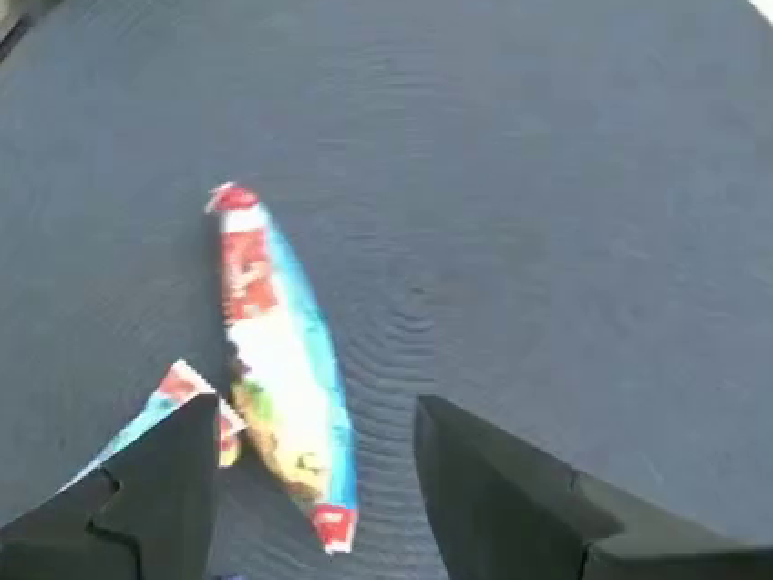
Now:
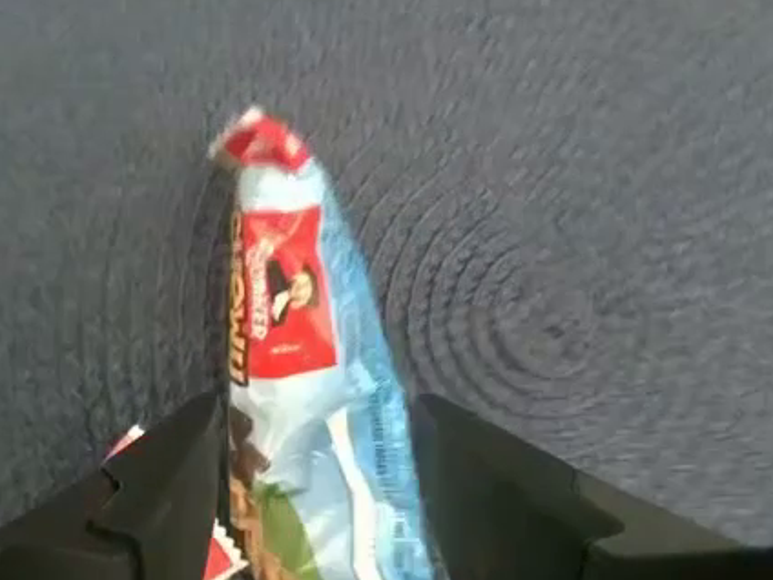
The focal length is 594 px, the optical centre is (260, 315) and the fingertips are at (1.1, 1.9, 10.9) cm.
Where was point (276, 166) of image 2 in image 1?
[240, 210]
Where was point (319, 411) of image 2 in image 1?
[278, 341]
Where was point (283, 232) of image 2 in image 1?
[245, 242]
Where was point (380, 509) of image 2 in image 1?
[318, 391]
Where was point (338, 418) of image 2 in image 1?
[290, 344]
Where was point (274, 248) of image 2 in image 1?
[240, 251]
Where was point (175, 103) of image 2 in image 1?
[186, 185]
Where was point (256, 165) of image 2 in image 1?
[229, 211]
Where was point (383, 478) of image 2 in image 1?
[319, 376]
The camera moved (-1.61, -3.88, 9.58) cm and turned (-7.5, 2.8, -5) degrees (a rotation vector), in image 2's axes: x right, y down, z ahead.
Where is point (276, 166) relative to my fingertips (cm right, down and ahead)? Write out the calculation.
Match in image 1: (240, 210)
Lens distortion: small
Without the rotation = (240, 210) rotated by (7.5, -2.8, 5) degrees = (223, 124)
Disparity in x = 223 − 276 = -53 px
Pixels from centre = 223 − 260 = -37 px
Depth = (focal length × move right − pixels from centre × move ahead) ÷ disparity = (594 × (-1.61) − (-37) × 9.58) ÷ (-53) = (-956.34 − (-354.46)) ÷ (-53) = -601.88 ÷ (-53) = 11.4 cm
Right of the camera = (x − centre x) × depth ÷ focal length = (276 − 260) × 11.4 ÷ 594 = 0.3 cm
Down from the camera = (y − centre y) × depth ÷ focal length = (166 − 315) × 11.4 ÷ 594 = -2.9 cm
From the fingertips = (right, down, depth) − fingertips = (0.3, -2.9, 11.4) − (1.1, 1.9, 10.9) = (-0.8, -4.8, 0.5) cm
Between the fingers? no
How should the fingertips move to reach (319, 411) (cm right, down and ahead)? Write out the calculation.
Match in image 1: (278, 341)
Lens distortion: small
Without the rotation = (278, 341) rotated by (7.5, -2.8, 5) degrees = (250, 263)
Disparity in y = 263 − 411 = -148 px
Pixels from centre = 263 − 315 = -52 px
Depth = (focal length × move down − pixels from centre × move ahead) ÷ disparity = (594 × (-3.88) − (-52) × 9.58) ÷ (-148) = (-2304.72 − (-498.16)) ÷ (-148) = -1806.56 ÷ (-148) = 12.2 cm
Right of the camera = (x − centre x) × depth ÷ focal length = (319 − 260) × 12.2 ÷ 594 = 1.2 cm
Down from the camera = (y − centre y) × depth ÷ focal length = (411 − 315) × 12.2 ÷ 594 = 2.0 cm
From the fingertips = (right, down, depth) − fingertips = (1.2, 2.0, 12.2) − (1.1, 1.9, 10.9) = (0.1, 0.1, 1.3) cm
Between the fingers? maybe
